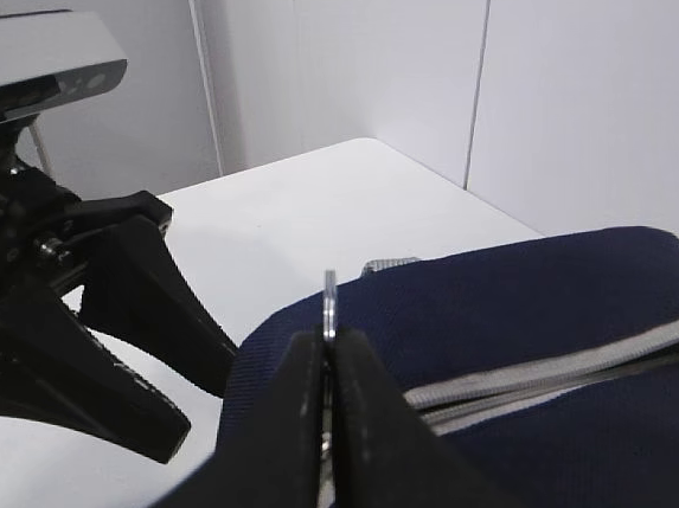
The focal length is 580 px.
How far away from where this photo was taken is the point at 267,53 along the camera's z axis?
3.691ft

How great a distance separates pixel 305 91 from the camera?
40.97 inches

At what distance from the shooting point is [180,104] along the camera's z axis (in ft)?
4.595

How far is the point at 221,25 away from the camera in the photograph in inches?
50.41

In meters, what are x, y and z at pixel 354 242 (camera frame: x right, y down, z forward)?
(0.017, -0.013, 0.653)

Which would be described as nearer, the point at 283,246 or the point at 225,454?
the point at 225,454

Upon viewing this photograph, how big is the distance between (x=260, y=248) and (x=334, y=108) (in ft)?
1.350

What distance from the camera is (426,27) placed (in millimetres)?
717

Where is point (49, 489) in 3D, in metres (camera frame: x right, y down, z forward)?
(-0.201, 0.163, 0.405)

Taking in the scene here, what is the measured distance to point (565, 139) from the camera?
0.594 metres

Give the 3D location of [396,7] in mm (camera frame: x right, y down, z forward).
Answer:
(74, -320, 755)

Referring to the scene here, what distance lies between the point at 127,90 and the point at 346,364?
52.94 inches

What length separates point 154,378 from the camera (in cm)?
49.2

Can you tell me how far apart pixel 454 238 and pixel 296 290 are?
0.195 meters

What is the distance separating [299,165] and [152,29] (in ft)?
2.306

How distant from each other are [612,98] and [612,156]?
55 mm

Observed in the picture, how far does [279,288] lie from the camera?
58.7cm

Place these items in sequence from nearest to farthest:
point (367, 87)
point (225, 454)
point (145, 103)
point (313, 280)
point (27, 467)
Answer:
1. point (225, 454)
2. point (27, 467)
3. point (313, 280)
4. point (367, 87)
5. point (145, 103)

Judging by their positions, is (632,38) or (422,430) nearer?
(422,430)

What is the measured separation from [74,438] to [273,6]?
0.848 metres

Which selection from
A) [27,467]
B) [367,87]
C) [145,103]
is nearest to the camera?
[27,467]

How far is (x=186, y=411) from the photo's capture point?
46.2cm

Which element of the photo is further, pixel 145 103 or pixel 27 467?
pixel 145 103
